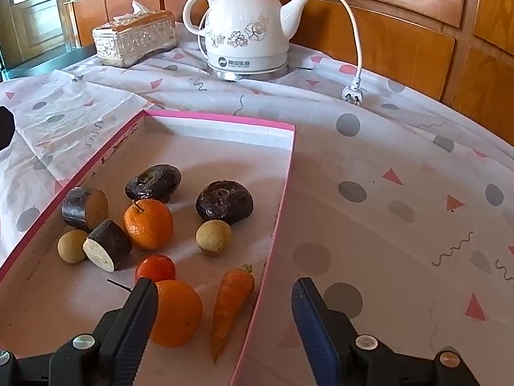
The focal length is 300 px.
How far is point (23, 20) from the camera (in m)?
2.786
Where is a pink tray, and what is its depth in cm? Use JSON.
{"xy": [39, 302], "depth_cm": 19.2}
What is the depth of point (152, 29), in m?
0.577
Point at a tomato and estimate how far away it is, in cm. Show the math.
Pixel: (158, 266)
Edges: (136, 268), (175, 268)
Span in the image = 175 − 136 = 39 px
Real span ≈ 2.6 cm
Distance from the camera = focal length × real span ÷ span in the image = 300 × 2.6 ÷ 39 = 20.0 cm
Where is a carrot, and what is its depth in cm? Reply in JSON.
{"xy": [237, 284], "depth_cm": 18.3}
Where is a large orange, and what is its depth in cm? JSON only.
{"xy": [180, 308], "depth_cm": 15.7}
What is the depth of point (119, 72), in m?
0.540
